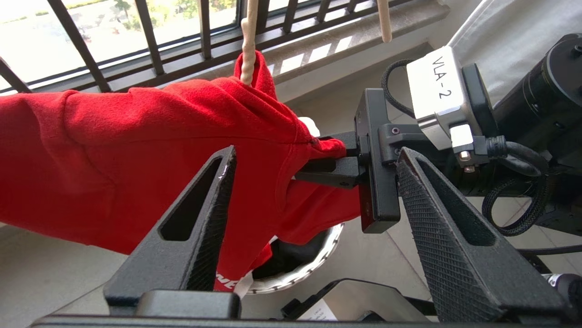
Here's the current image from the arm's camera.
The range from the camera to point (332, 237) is 0.658 m.
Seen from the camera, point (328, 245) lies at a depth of 0.652 m.
